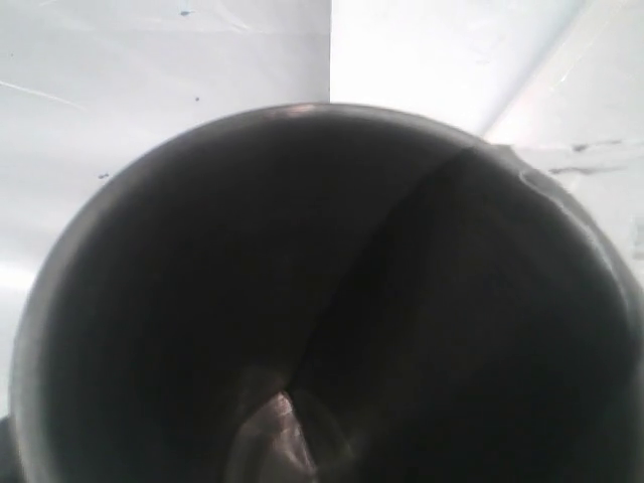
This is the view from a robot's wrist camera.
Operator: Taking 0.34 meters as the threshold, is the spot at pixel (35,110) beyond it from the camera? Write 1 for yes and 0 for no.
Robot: 1
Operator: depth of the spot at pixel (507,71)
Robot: 0.367 meters.
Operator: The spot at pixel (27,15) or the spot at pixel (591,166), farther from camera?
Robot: The spot at pixel (27,15).
